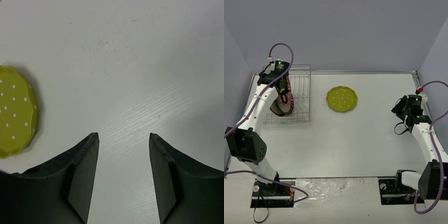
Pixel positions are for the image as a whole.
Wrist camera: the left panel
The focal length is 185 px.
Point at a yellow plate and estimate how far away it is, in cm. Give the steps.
Position in the image: (5, 112)
Edge pixels: (7, 66), (7, 157)
Size in the image = 157 − 66 = 91 px
True size ≈ 18.7 cm
Depth = focal length × true size / size in the image = 185 × 18.7 / 91 = 38.0 cm
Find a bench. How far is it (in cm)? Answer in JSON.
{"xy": [162, 70], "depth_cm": 26.7}
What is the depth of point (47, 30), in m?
0.349
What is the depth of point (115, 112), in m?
0.298
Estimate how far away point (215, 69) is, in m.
0.240
